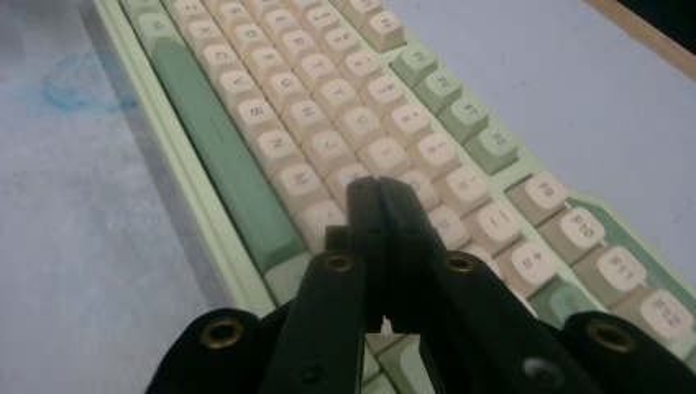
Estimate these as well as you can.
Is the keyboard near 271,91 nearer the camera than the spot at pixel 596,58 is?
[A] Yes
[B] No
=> [A]
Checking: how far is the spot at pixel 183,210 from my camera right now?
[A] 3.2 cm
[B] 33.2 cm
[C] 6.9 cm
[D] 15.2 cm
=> [D]
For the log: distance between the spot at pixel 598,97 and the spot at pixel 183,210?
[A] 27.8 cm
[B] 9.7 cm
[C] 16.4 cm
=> [A]
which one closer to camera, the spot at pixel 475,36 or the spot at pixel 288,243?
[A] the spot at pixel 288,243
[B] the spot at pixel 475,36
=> [A]
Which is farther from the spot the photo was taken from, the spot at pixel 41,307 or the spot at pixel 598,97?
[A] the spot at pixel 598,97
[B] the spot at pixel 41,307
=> [A]
